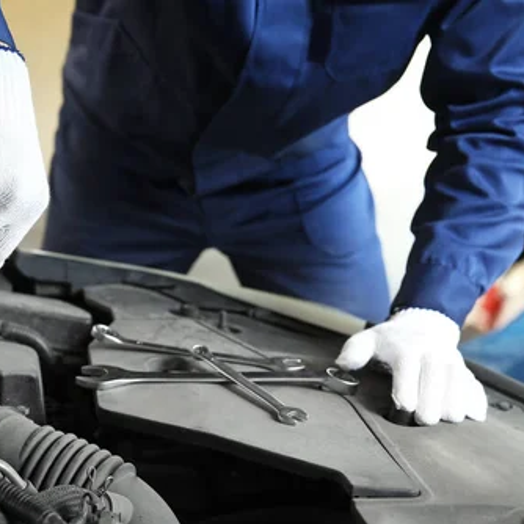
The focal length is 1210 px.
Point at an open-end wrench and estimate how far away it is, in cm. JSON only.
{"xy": [267, 377], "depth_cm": 104.2}
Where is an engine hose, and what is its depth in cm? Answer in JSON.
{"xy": [71, 465], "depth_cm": 90.0}
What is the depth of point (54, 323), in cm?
115.9
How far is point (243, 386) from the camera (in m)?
1.02
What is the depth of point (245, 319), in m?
1.24
